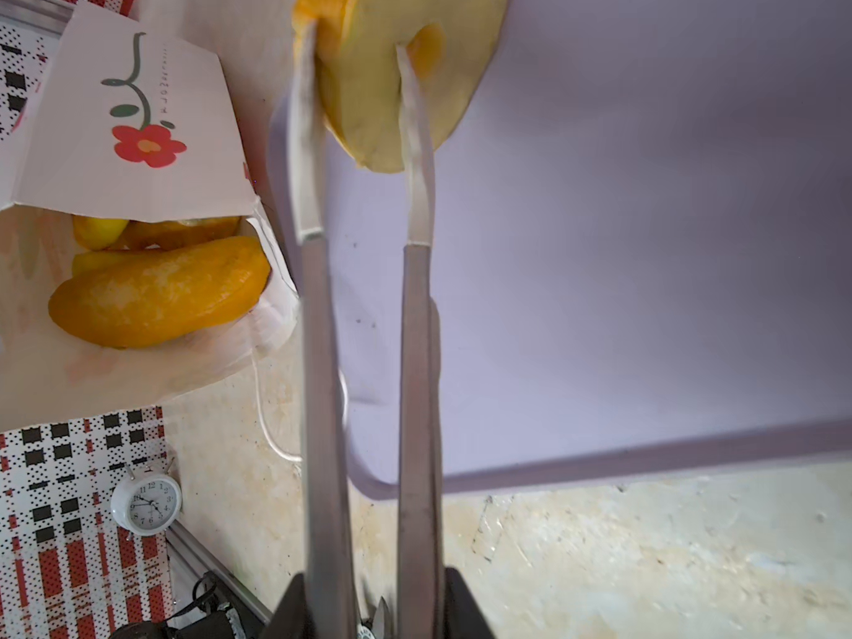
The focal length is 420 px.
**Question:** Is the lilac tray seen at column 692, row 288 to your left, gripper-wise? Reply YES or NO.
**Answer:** NO

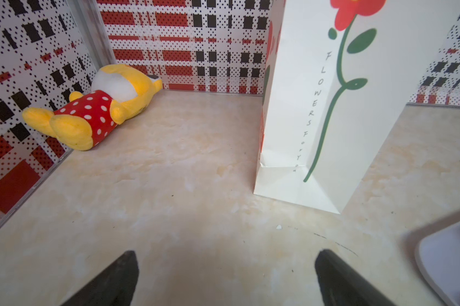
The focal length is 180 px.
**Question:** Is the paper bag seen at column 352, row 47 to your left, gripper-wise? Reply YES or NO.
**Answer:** NO

